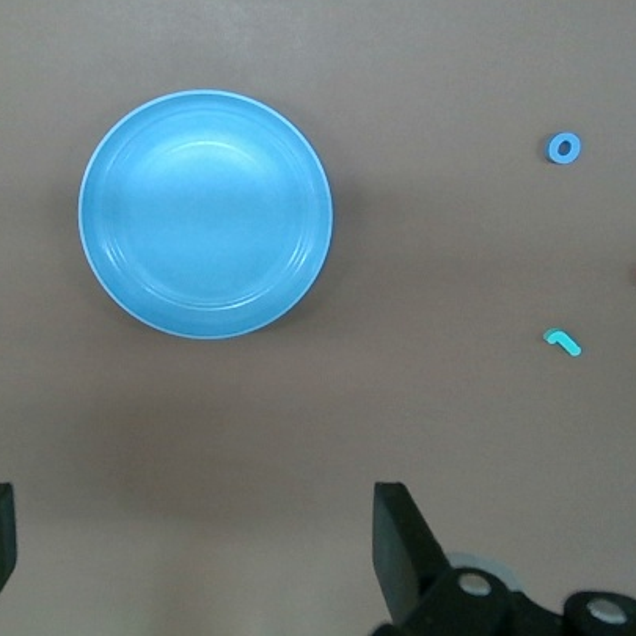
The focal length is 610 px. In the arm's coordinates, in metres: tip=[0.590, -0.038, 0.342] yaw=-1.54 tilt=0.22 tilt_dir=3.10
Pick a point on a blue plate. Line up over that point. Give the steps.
Blue plate: at (206, 215)
Where the gripper would land: (226, 214)
Error right in the picture ≈ -0.016 m
Error up in the picture ≈ -0.001 m
Picture right, in the arm's axes = (cos(yaw), sin(yaw)) = (cos(-1.54), sin(-1.54)) = (0.031, -1.000)
Picture up, in the arm's axes = (-sin(yaw), cos(yaw)) = (1.000, 0.031)
Move = error right · picture right + error up · picture up = -0.016 · (0.031, -1.000) + (-0.001) · (1.000, 0.031) = (-0.001, 0.016) m
Target = tip + move = (0.590, -0.038) + (-0.001, 0.016) = (0.589, -0.022) m
Distance to move = √((-0.001)² + 0.016²) = 0.016 m
Already lined up (within 0.02 m)? 0.016 < 0.02, so yes
